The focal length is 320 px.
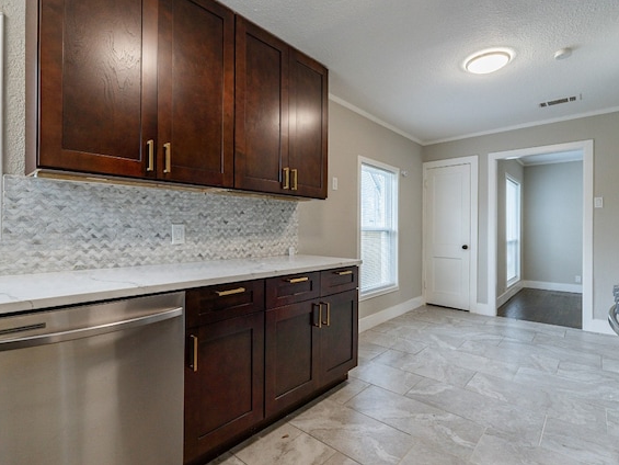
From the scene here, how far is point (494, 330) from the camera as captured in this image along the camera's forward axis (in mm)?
3833

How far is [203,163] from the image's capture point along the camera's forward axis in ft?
6.08

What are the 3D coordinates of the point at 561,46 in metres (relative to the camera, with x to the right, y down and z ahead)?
(1.86, -1.37, 2.40)

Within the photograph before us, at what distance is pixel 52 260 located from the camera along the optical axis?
162cm

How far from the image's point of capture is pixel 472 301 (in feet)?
15.2

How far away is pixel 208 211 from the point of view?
2.28 m

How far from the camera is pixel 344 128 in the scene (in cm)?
350

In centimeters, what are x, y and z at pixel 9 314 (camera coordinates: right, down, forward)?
(-97, 26, 103)

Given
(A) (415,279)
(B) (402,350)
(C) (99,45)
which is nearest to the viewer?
(C) (99,45)

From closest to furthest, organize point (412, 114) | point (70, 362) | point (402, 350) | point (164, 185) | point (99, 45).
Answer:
point (70, 362) < point (99, 45) < point (164, 185) < point (402, 350) < point (412, 114)

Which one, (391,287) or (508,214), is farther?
(508,214)

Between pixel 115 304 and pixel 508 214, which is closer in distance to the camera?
pixel 115 304

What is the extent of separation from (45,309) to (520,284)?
25.4 ft

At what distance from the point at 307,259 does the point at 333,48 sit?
1.62 m

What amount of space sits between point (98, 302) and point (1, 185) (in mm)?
859

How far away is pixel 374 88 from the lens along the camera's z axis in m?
3.14

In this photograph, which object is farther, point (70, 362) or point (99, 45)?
point (99, 45)

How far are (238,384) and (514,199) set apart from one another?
21.5ft

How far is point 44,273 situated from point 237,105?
54.5 inches

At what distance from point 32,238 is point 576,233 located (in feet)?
26.2

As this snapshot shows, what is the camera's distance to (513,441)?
185 centimetres

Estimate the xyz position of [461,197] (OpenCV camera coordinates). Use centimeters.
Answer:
(222, -50, 474)

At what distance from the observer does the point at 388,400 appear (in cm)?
226
